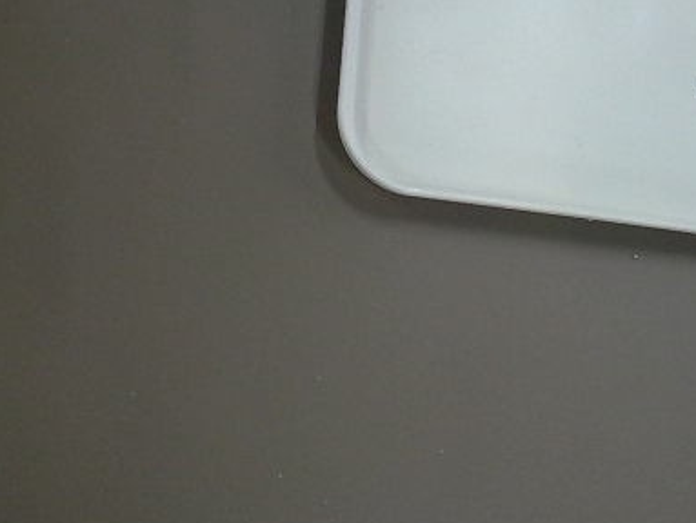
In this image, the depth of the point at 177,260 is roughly 33.6cm.
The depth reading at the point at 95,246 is 32.9cm.
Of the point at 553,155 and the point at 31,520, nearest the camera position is the point at 31,520.
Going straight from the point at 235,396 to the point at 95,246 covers 7.8cm.
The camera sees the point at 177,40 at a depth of 34.7cm.
